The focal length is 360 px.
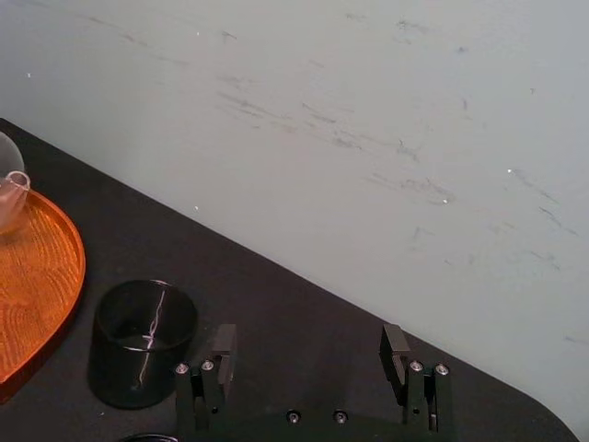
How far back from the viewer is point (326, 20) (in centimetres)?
34.3

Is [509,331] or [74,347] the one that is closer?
[74,347]

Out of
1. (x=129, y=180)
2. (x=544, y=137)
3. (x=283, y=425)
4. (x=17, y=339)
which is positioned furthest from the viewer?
(x=129, y=180)

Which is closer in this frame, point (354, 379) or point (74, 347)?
point (74, 347)

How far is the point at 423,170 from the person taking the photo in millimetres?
361

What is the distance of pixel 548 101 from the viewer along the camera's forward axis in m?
0.307

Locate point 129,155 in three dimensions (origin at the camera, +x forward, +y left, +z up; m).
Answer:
(0.474, 0.219, 0.094)

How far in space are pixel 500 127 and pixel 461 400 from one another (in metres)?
0.266

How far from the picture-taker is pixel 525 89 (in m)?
0.309

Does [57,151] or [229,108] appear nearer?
[229,108]

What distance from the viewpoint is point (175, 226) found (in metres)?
0.444

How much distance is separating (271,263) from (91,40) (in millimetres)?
348

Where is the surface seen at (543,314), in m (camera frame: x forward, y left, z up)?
(0.372, -0.256, -0.091)

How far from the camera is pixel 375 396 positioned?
32.2cm

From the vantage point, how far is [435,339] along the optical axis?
16.67 inches

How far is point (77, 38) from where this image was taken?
0.440m

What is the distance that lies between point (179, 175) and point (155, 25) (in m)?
0.171

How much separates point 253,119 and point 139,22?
0.563ft

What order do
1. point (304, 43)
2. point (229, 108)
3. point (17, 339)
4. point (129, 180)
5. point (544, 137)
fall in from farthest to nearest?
point (129, 180), point (229, 108), point (304, 43), point (544, 137), point (17, 339)

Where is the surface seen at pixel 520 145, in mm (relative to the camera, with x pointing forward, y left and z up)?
(325, -203, 74)

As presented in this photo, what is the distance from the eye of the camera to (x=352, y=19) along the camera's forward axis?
335 millimetres

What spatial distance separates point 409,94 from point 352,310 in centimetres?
24.2

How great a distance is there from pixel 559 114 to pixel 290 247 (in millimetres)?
295
